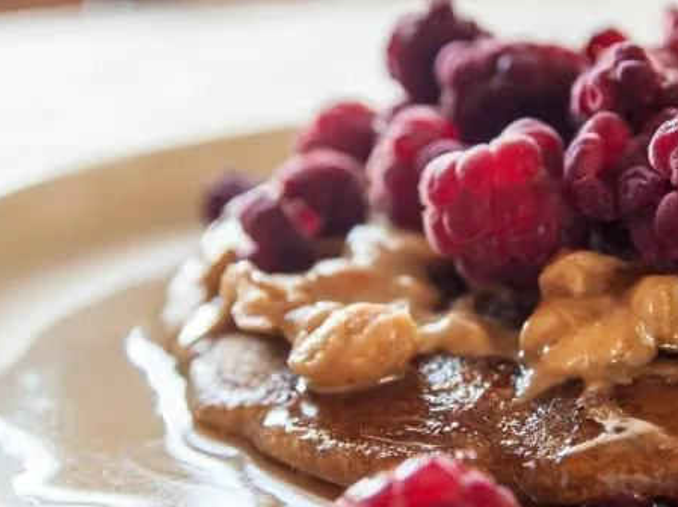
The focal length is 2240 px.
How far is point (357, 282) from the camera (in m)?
0.28
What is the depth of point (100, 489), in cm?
24.5
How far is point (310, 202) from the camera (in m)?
0.30
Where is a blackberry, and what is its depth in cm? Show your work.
Position in the image: (506, 85)
Endpoints: (443, 91), (577, 77)
Apparent size = √((577 − 443)² + (91 − 77)²) = 135 px
True size ≈ 1.7 cm
Distance from the camera = focal length × true size ÷ apparent size = 2240 × 1.7 ÷ 135 = 28.2 cm
